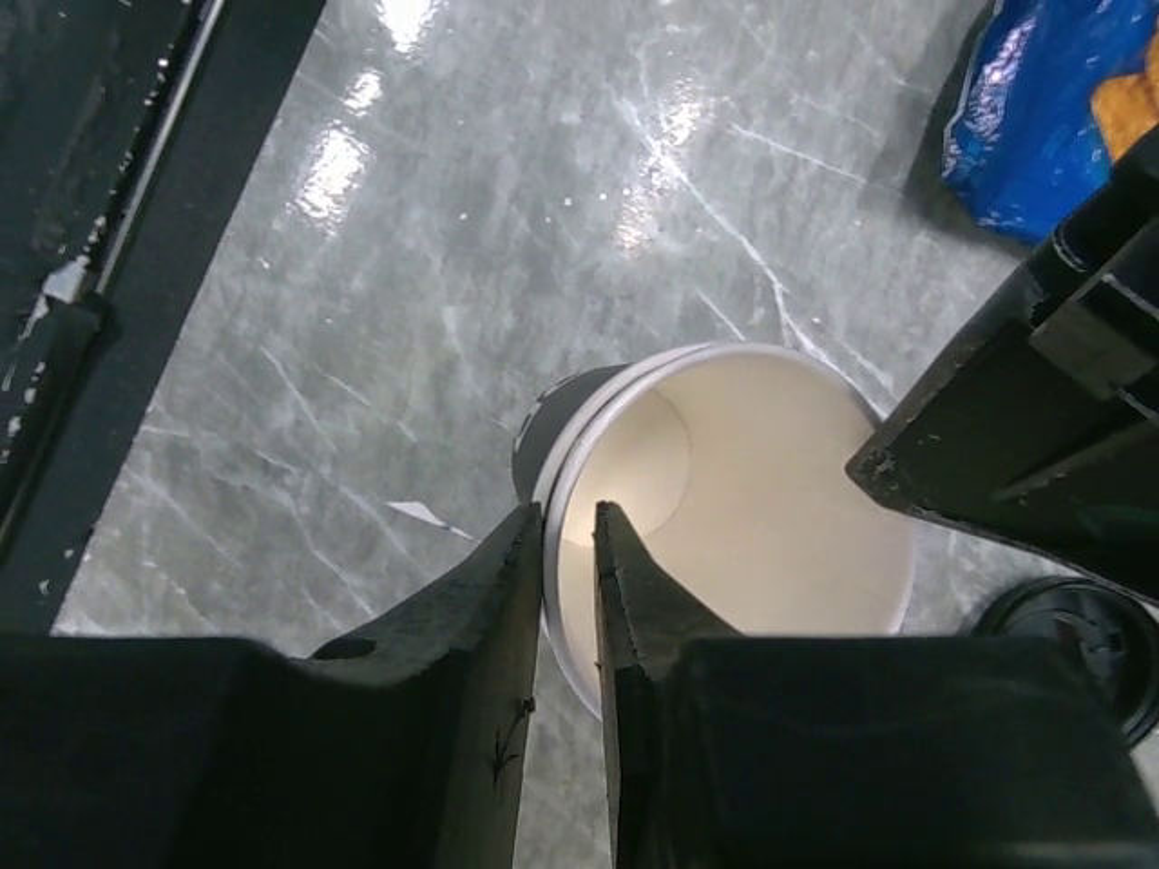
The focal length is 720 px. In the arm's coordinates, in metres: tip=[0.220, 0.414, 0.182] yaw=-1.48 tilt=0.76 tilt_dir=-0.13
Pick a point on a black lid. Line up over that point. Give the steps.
Black lid: at (1109, 632)
Going straight down, the gripper lands at: (510, 422)
Error right in the picture: about 0.303 m
Error up in the picture: about -0.115 m
Picture right, in the arm's axes = (cos(yaw), sin(yaw)) = (cos(-1.48), sin(-1.48)) = (0.091, -0.996)
Picture up, in the arm's axes = (-sin(yaw), cos(yaw)) = (0.996, 0.091)
Move = error right * picture right + error up * picture up = 0.303 * (0.091, -0.996) + (-0.115) * (0.996, 0.091) = (-0.087, -0.312) m
New position = tip + move = (0.220, 0.414) + (-0.087, -0.312) = (0.133, 0.102) m
Length of the move = sqrt((-0.087)^2 + (-0.312)^2) = 0.324 m
Lined up before the move (within 0.02 m)? 0.324 >= 0.02, so no
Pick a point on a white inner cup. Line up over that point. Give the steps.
White inner cup: at (721, 460)
Going straight down, the gripper lands at: (510, 422)
Error right in the picture: about 0.054 m
Error up in the picture: about 0.001 m
Picture right, in the arm's axes = (cos(yaw), sin(yaw)) = (cos(-1.48), sin(-1.48)) = (0.091, -0.996)
Picture up, in the arm's axes = (-sin(yaw), cos(yaw)) = (0.996, 0.091)
Move = error right * picture right + error up * picture up = 0.054 * (0.091, -0.996) + 0.001 * (0.996, 0.091) = (0.006, -0.054) m
New position = tip + move = (0.220, 0.414) + (0.006, -0.054) = (0.226, 0.360) m
Length of the move = sqrt(0.006^2 + (-0.054)^2) = 0.054 m
Lined up before the move (within 0.02 m)? 0.054 >= 0.02, so no
